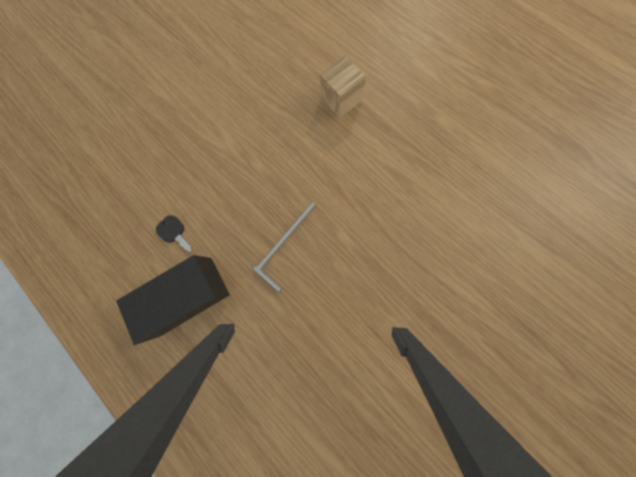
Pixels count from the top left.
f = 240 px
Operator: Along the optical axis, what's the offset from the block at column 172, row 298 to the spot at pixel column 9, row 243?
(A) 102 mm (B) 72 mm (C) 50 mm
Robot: C
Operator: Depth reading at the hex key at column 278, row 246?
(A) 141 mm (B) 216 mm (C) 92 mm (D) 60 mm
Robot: B
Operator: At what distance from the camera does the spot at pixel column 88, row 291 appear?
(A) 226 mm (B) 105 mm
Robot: A
